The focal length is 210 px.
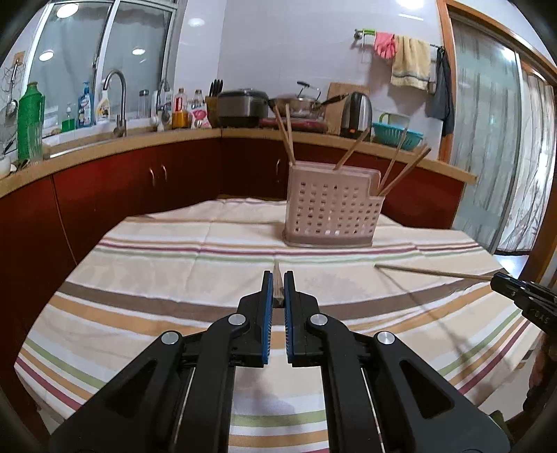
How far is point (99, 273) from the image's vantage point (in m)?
0.259

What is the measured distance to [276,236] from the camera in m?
0.425

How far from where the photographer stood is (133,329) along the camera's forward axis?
192 mm

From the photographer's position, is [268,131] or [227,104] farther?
[227,104]

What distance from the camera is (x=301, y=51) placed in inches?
43.43

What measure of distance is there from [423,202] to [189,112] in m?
1.278

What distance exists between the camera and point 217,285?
28.8cm

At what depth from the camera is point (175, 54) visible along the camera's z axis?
3.329 ft

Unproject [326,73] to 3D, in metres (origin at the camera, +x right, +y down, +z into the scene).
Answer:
(0.302, -0.983, 1.111)

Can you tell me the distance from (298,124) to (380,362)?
3.251 ft

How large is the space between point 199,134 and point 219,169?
0.763 feet

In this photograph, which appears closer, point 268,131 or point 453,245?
point 453,245

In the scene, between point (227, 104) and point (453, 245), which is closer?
point (453, 245)

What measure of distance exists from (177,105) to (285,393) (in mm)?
1396

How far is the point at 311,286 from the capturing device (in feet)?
0.991

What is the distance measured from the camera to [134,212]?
24.99 inches

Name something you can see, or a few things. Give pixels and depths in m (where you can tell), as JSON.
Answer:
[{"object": "teal basket", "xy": [397, 136], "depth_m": 0.866}, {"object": "rice cooker", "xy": [242, 106], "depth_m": 1.004}, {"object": "sink tap", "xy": [123, 101], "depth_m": 0.760}, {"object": "red-fronted kitchen counter", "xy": [139, 174], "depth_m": 0.618}, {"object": "wooden chopstick", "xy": [277, 284]}, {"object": "pink perforated utensil holder", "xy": [332, 205], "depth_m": 0.364}]

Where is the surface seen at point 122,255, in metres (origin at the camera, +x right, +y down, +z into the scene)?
(-0.287, 0.056, 0.314)
